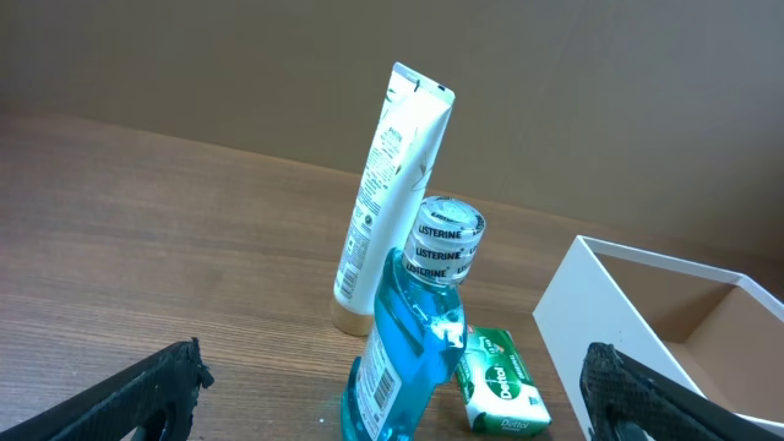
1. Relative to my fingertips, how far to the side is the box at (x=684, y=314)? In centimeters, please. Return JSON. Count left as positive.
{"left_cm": -30.8}
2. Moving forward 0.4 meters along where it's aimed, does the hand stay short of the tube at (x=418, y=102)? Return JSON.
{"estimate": false}
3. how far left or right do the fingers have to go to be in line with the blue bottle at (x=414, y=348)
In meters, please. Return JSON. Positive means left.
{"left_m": -0.011}
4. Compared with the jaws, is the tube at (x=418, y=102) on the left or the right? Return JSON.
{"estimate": "right"}
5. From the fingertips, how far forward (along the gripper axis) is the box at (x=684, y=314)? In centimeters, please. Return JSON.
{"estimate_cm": 26.1}
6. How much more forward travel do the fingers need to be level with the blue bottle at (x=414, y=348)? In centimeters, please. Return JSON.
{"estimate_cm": 7.0}
